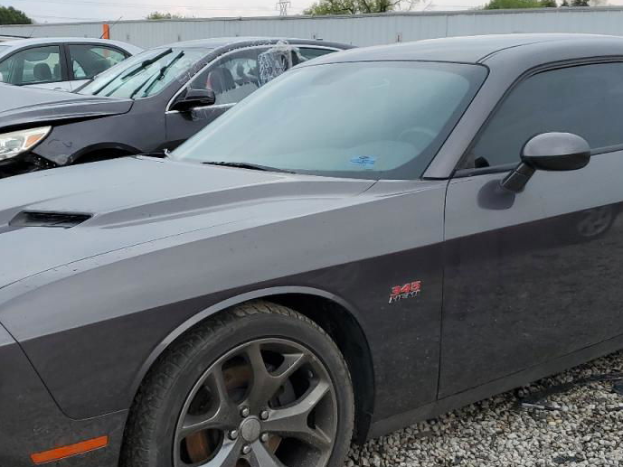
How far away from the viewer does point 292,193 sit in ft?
9.21

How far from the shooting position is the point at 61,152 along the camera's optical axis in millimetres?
6065

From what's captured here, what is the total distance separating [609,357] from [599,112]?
1.35 m

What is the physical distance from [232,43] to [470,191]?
14.9 feet

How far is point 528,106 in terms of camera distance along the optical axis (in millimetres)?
3255

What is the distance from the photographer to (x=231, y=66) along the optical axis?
6.95 m

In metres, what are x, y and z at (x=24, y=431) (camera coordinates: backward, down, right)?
(-2.10, 0.50, -0.72)

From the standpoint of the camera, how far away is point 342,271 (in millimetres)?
2614

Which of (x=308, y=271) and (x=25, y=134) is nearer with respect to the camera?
(x=308, y=271)

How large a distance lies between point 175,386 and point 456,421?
1.56m

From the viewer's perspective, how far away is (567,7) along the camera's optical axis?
2318 cm

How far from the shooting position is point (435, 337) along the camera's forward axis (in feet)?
9.35

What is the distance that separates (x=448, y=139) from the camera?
9.82 feet

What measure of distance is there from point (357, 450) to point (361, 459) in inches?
2.7

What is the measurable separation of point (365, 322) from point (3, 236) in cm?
114

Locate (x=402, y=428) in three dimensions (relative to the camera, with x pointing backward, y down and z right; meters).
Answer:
(-3.05, 0.72, 0.34)

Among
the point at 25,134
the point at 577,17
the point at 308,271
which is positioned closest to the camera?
the point at 308,271

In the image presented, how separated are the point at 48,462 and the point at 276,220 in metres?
0.95

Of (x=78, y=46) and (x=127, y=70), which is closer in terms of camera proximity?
(x=127, y=70)

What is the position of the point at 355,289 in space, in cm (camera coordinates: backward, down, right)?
(-264, 18, 14)

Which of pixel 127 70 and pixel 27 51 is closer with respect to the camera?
pixel 127 70

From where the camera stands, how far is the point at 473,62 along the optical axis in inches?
130

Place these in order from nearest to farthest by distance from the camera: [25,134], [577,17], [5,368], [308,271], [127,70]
1. [5,368]
2. [308,271]
3. [25,134]
4. [127,70]
5. [577,17]
